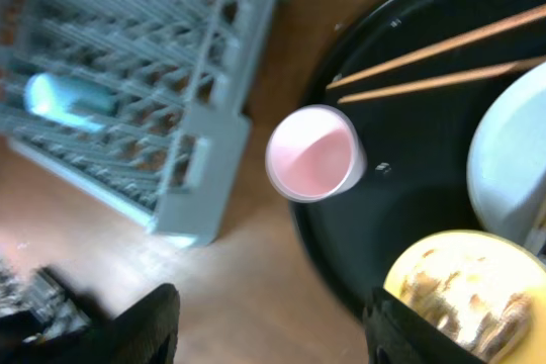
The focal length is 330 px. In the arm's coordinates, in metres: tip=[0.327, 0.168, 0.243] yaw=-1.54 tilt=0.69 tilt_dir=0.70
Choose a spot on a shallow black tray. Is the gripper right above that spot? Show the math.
Shallow black tray: at (405, 203)
Where the gripper would land: (388, 239)
Offset right in the picture ≈ 0.017 m
Offset up in the picture ≈ 0.034 m
Picture right, in the arm's axes = (cos(yaw), sin(yaw)) = (cos(-1.54), sin(-1.54)) = (0.031, -1.000)
Picture up, in the arm's axes = (-sin(yaw), cos(yaw)) = (1.000, 0.031)
Move = offset right * picture right + offset up * picture up = 0.017 * (0.031, -1.000) + 0.034 * (1.000, 0.031) = (0.035, -0.016) m
New position = tip + move = (0.327, 0.168) + (0.035, -0.016) = (0.362, 0.152) m
Length of the move = sqrt(0.035^2 + (-0.016)^2) = 0.038 m
Lined up (within 0.02 m)? 0.038 >= 0.02, so no
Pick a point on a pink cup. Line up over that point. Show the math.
Pink cup: at (315, 160)
Where the gripper would land: (388, 239)
Offset right in the picture ≈ -0.056 m
Offset up in the picture ≈ 0.074 m
Picture right, in the arm's axes = (cos(yaw), sin(yaw)) = (cos(-1.54), sin(-1.54)) = (0.031, -1.000)
Picture up, in the arm's axes = (-sin(yaw), cos(yaw)) = (1.000, 0.031)
Move = offset right * picture right + offset up * picture up = -0.056 * (0.031, -1.000) + 0.074 * (1.000, 0.031) = (0.072, 0.058) m
New position = tip + move = (0.327, 0.168) + (0.072, 0.058) = (0.399, 0.226) m
Length of the move = sqrt(0.072^2 + 0.058^2) = 0.092 m
Already lined up (within 0.02 m)? 0.092 >= 0.02, so no
